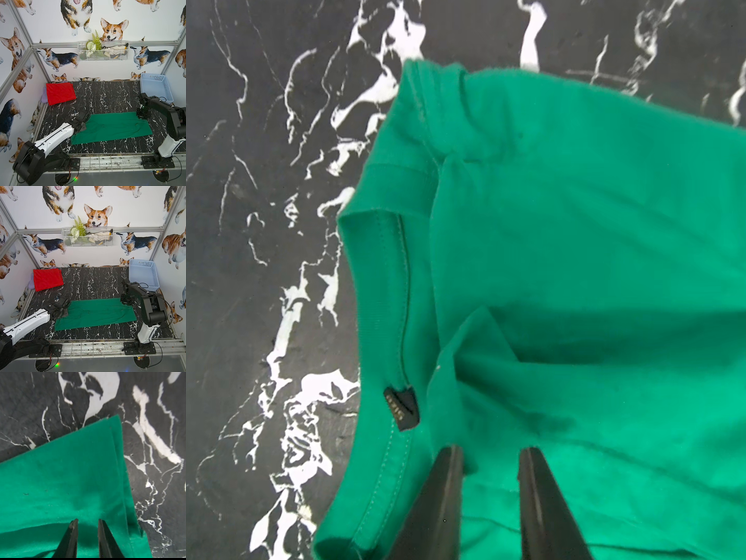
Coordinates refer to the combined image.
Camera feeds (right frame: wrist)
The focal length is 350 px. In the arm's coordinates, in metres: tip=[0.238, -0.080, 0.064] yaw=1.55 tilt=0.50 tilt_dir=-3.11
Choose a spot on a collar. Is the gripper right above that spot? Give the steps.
Collar: pixel (383, 310)
Going straight down, the gripper lands at: (497, 399)
Offset right in the image ≈ -0.048 m
Offset up in the image ≈ 0.036 m
Image right, in the arm's axes = (cos(yaw), sin(yaw)) = (cos(1.55), sin(1.55)) = (0.021, 1.000)
Image up, in the arm's axes = (-sin(yaw), cos(yaw)) = (-1.000, 0.021)
Move = offset right × image right + offset up × image up = -0.048 × (0.021, 1.000) + 0.036 × (-1.000, 0.021) = (-0.037, -0.047) m
New position = tip + move = (0.238, -0.080) + (-0.037, -0.047) = (0.201, -0.127) m
Distance to move = √((-0.037)² + (-0.047)²) = 0.060 m
Lined up (within 0.02 m)? 0.060 ≥ 0.02, so no
